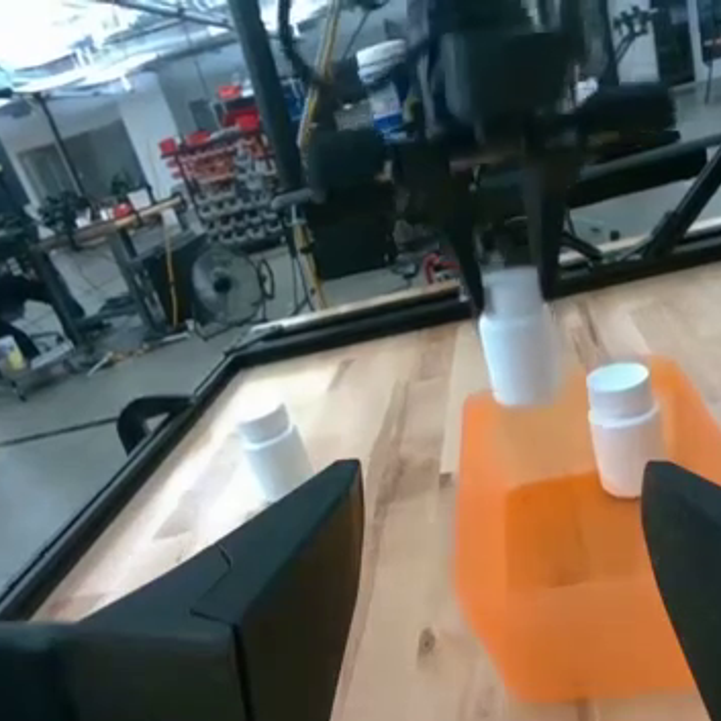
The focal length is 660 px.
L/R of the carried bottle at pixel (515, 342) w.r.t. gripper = Right
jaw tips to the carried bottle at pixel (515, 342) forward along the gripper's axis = 24.6 cm
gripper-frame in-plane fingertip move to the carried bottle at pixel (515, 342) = Right 2.7 cm, then down 5.1 cm
